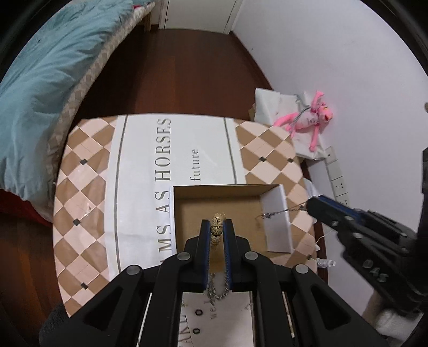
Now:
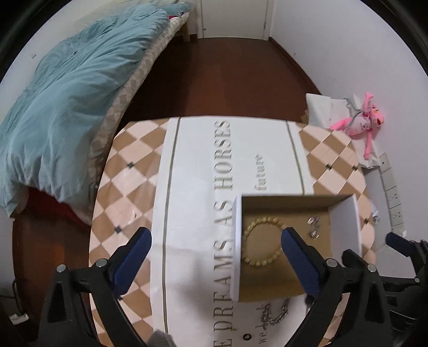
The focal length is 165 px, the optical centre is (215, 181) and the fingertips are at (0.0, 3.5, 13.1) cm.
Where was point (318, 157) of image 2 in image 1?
[252, 151]
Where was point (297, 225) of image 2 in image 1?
[230, 211]
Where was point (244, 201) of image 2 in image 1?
[175, 191]
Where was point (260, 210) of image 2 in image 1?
[195, 199]
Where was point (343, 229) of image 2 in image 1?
[273, 215]
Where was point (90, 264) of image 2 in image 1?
[55, 258]
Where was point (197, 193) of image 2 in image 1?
[141, 185]
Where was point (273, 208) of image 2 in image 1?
[207, 197]
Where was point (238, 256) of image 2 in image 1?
[174, 240]
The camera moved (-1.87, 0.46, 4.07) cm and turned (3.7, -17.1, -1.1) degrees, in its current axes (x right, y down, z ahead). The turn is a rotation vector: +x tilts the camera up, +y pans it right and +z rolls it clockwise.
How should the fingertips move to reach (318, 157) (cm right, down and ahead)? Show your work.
In image 1: (252, 151)
Lens distortion: too large to triangulate
Depth ≈ 27.8 cm
Right of the camera ≈ 20.6 cm
Down from the camera ≈ -4.8 cm
From the fingertips = (right, down, depth) - fingertips = (20.6, -4.8, 27.8) - (0.0, 3.5, 13.1) = (20.6, -8.3, 14.7) cm
Would closing now pinch that exact spot? no
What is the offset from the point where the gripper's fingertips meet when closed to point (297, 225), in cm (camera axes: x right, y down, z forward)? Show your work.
In image 1: (230, 211)
Lens distortion: too large to triangulate
Depth ≈ 22.9 cm
Right of the camera ≈ 12.9 cm
Down from the camera ≈ 6.9 cm
From the fingertips = (right, down, depth) - fingertips = (12.9, 6.9, 22.9) - (0.0, 3.5, 13.1) = (12.9, 3.4, 9.8) cm
Would closing now pinch that exact spot? no
